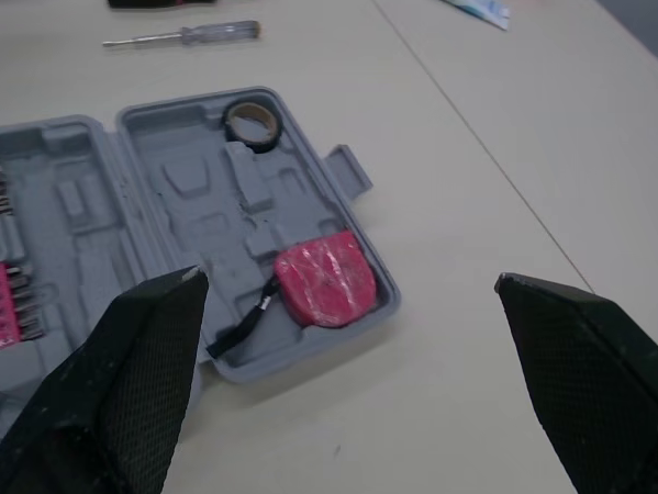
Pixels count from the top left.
Q: in the picture how much farther away pixel [443, 126] is than pixel [591, 330]
A. 287 centimeters B. 34 centimeters C. 69 centimeters D. 141 centimeters
A: B
Q: If I'm looking through this camera, how far away is pixel [175, 408]?
A. 14 centimeters B. 8 centimeters
A: B
Q: Camera distance of pixel [211, 352]?
A. 6 centimeters B. 12 centimeters C. 41 centimeters D. 22 centimeters
A: D
